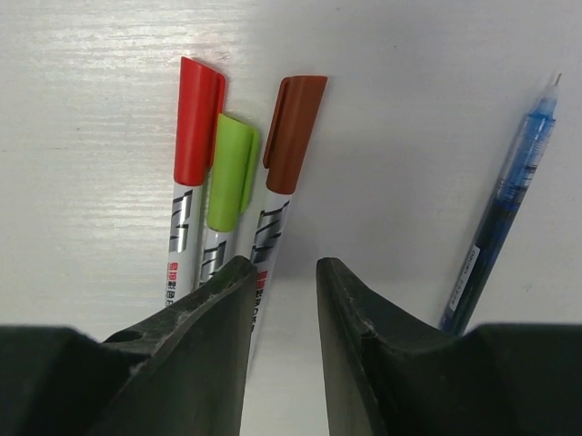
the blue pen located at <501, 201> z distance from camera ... 0.147 metres
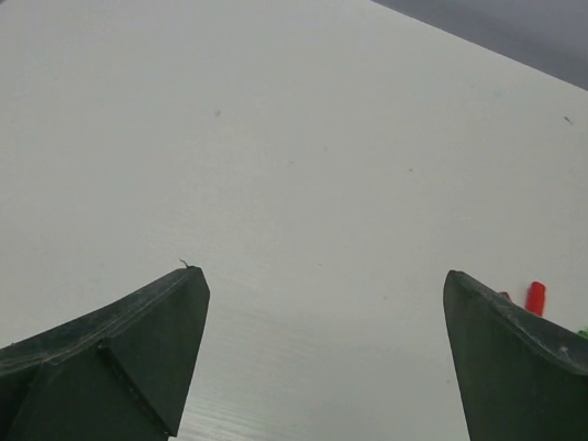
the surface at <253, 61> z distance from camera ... 0.429 metres
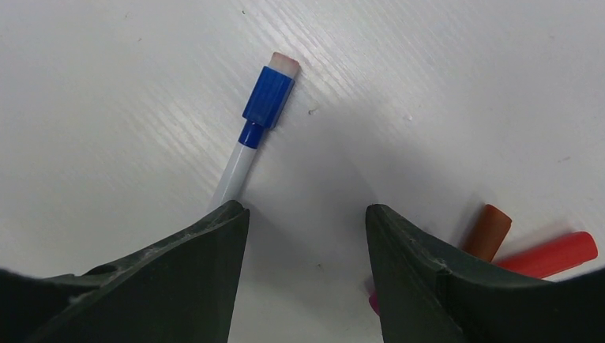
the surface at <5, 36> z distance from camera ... 0.154 metres
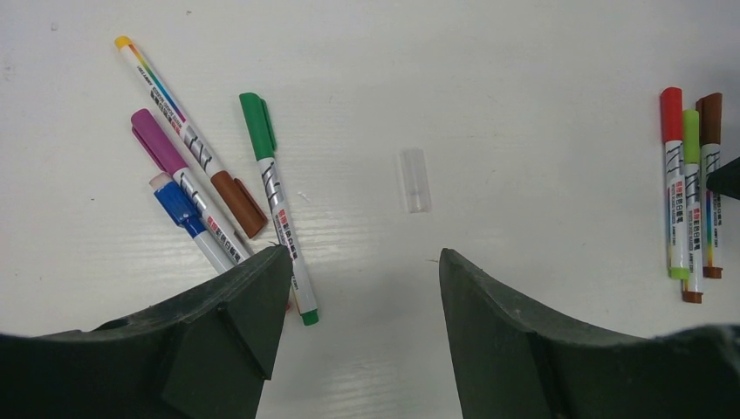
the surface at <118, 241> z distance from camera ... 0.210 metres
